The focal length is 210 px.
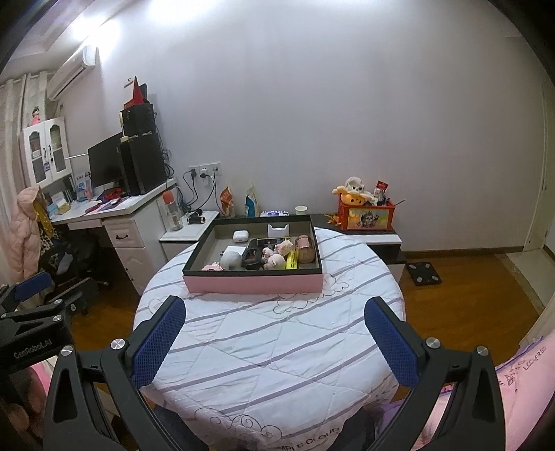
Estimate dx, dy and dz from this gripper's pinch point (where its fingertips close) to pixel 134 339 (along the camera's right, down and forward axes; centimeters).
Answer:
(-5.8, 0.5, -6.2)

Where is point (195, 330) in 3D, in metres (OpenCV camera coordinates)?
(-0.142, 0.167, 0.344)

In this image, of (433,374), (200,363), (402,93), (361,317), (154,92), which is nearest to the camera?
(433,374)

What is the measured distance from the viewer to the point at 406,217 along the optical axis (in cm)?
137.6

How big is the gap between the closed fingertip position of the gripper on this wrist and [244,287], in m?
0.30

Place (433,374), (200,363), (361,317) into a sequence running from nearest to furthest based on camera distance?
(433,374), (200,363), (361,317)

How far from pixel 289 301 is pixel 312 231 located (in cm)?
21.7

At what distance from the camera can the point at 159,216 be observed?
1.25 metres

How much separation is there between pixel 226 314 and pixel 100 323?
1544 millimetres

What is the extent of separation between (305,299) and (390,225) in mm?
1026

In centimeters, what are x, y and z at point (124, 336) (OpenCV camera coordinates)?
(-101.2, 67.0, 107.8)

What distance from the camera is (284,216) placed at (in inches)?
23.40

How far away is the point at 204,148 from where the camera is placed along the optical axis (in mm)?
1314

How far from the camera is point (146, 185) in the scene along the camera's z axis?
1156 millimetres

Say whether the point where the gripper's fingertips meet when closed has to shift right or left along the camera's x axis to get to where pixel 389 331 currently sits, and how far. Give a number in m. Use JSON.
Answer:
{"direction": "right", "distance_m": 0.050}

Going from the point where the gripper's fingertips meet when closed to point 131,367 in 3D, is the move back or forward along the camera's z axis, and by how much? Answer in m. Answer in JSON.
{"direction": "back", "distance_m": 0.073}

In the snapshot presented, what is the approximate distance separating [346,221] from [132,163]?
53.15 inches

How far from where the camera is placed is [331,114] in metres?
1.12

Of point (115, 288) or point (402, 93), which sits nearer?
point (402, 93)

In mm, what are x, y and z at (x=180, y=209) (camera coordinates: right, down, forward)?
(-699, -212, 1499)

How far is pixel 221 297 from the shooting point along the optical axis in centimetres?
41.9

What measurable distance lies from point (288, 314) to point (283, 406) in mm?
172

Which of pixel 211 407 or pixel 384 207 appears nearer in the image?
pixel 211 407

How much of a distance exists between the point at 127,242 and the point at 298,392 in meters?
1.28

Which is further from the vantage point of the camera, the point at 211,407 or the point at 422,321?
the point at 422,321

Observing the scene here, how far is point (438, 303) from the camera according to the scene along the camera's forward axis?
1.09 metres

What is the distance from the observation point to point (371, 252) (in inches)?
19.63
